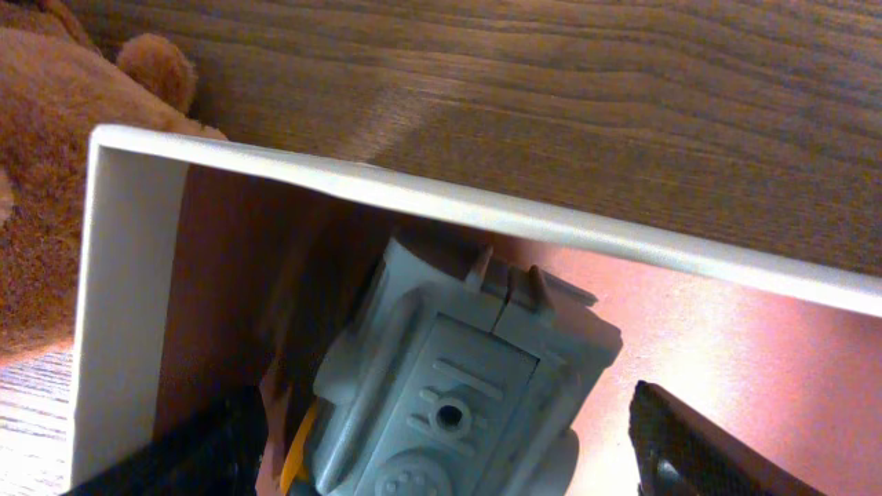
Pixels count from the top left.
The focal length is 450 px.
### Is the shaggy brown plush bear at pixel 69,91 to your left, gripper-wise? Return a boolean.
true

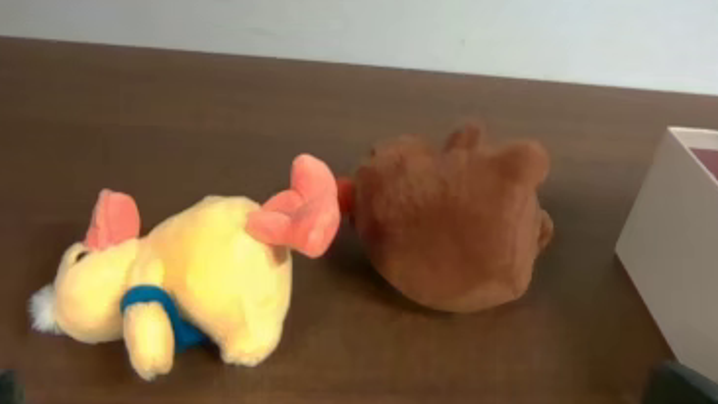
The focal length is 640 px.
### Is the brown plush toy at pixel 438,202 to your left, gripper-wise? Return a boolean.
false

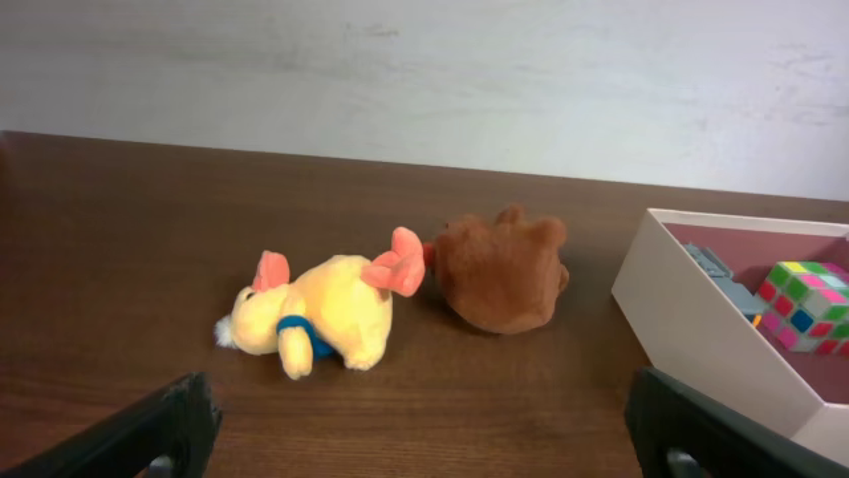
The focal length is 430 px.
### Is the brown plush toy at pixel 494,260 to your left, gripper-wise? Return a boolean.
false

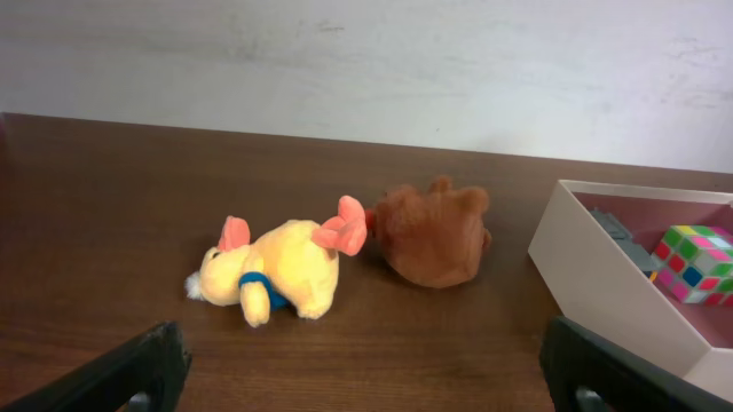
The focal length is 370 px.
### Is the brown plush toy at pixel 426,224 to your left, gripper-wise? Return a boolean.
false

